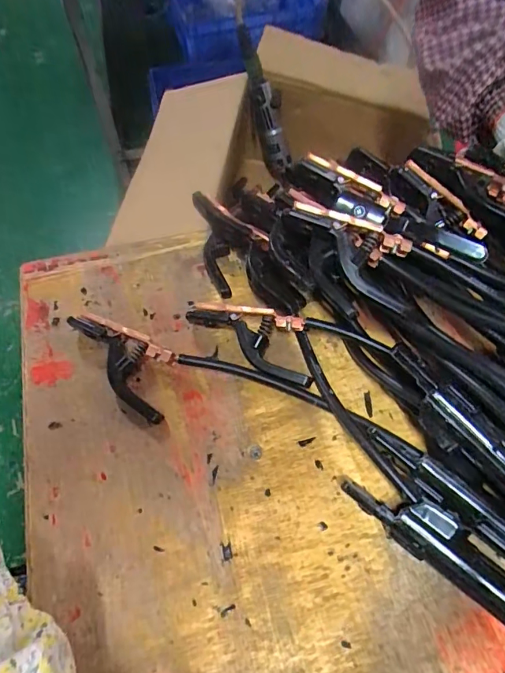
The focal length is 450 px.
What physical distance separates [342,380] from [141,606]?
0.220 m

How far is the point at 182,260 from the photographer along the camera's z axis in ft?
1.421

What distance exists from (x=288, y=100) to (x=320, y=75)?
13.1 centimetres

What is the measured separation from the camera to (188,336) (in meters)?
0.399

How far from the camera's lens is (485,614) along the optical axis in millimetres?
296

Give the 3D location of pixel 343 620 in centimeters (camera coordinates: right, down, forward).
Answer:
(6.0, 18.6, 29.6)

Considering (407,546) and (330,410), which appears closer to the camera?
(407,546)

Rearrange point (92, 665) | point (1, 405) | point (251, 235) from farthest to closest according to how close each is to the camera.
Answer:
point (1, 405), point (251, 235), point (92, 665)

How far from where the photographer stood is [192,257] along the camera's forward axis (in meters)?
0.434

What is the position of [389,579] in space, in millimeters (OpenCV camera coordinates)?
(93, 165, 307)

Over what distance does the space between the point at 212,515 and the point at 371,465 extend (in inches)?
4.92

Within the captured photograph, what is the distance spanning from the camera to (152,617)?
297 mm

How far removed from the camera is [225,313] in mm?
381

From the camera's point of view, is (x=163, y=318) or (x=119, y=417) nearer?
(x=119, y=417)

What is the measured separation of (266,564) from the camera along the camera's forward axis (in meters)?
0.313

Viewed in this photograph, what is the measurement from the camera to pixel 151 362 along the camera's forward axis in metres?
0.379

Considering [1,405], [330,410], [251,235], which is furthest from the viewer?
[1,405]

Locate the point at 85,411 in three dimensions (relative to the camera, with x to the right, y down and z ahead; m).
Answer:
(-0.133, 0.060, 0.363)

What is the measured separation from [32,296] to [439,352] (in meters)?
0.346

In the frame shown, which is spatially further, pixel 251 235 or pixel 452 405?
pixel 251 235

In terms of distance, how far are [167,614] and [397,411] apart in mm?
221

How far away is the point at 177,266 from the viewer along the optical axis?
1.411 ft

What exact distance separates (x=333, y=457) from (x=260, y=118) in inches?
24.92
